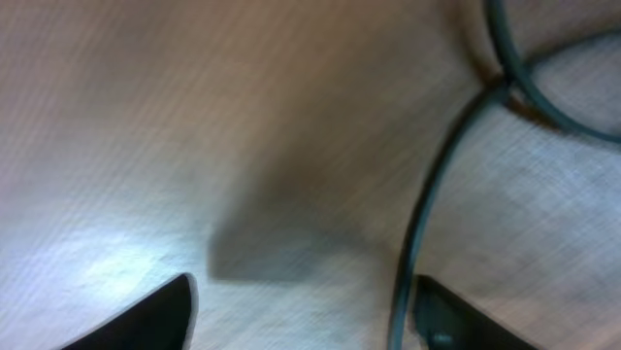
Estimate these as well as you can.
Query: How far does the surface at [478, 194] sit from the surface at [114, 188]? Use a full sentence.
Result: Between the surface at [114, 188] and the surface at [478, 194], the distance is 11 cm.
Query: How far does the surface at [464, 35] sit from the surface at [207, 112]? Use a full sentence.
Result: Between the surface at [207, 112] and the surface at [464, 35], the distance is 7 cm.
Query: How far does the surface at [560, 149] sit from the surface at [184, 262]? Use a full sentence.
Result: Between the surface at [184, 262] and the surface at [560, 149], the distance is 12 cm.
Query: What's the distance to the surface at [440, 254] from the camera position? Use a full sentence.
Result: The depth of the surface at [440, 254] is 10 cm.
